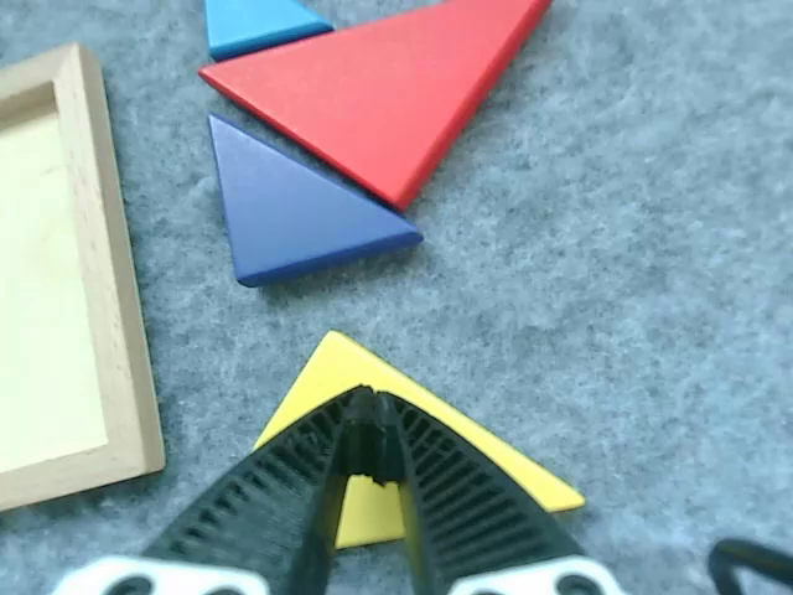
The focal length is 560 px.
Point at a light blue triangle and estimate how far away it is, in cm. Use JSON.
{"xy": [257, 21], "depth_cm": 14.7}
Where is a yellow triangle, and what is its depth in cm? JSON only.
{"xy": [337, 367], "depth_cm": 13.1}
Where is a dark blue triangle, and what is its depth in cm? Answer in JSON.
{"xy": [293, 207], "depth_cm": 13.7}
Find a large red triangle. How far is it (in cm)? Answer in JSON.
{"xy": [390, 83], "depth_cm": 13.6}
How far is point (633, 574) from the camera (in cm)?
12.1
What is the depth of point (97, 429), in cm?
13.9
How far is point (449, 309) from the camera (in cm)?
13.6
